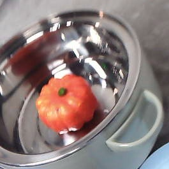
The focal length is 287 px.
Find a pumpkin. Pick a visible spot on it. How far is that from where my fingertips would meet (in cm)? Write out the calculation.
Where the fingertips would meet: pixel (86, 130), depth ≈ 13.4 cm
Pumpkin: pixel (66, 103), depth ≈ 36.4 cm
Forward = object depth - fingertip depth = 36.4 - 13.4 = 23.0 cm
Right of the fingertips ≈ -2.6 cm
Down from the fingertips ≈ 1.0 cm
Distance = √(forward² + right² + down²) = √(23.0² + (-2.6)² + 1.0²) = 23.2 cm
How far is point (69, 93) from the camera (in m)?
0.370
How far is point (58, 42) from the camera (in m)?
0.443
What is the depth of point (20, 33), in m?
0.436
